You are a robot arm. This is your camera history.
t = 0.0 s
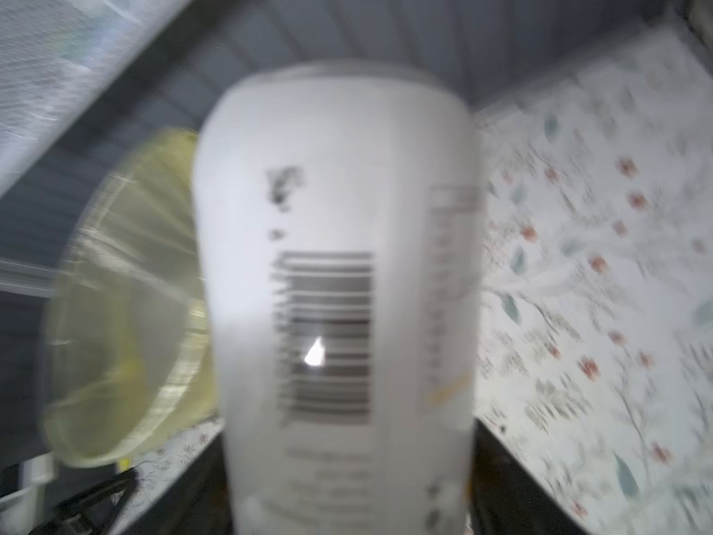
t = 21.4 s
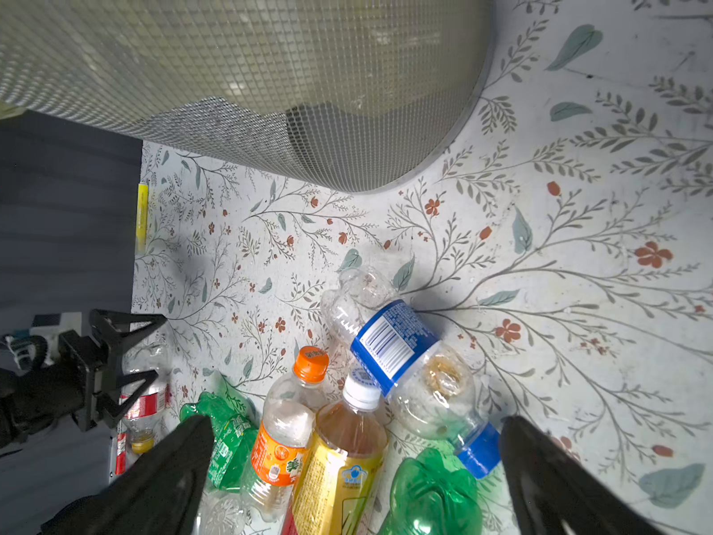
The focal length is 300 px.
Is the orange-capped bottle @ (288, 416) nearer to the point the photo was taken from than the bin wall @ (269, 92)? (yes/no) No.
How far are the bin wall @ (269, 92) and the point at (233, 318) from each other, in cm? Estimated: 33.4 cm.
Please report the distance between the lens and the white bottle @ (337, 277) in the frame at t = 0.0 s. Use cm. Estimated at 5.4 cm.
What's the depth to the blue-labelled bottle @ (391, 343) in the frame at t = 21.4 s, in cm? About 20.8 cm.
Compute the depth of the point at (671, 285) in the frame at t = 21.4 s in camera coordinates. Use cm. 16.7 cm, roughly.
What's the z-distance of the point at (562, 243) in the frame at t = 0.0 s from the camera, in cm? It's roughly 34.8 cm from the lens.
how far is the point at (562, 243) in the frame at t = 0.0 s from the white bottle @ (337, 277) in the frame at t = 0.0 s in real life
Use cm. About 38.4 cm apart.
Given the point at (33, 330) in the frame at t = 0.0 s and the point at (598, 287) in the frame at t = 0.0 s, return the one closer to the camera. It's the point at (598, 287) in the frame at t = 0.0 s.
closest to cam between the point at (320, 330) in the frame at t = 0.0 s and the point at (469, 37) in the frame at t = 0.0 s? I'd say the point at (320, 330) in the frame at t = 0.0 s.
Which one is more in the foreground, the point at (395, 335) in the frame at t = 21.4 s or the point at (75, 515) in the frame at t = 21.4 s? Looks like the point at (75, 515) in the frame at t = 21.4 s.
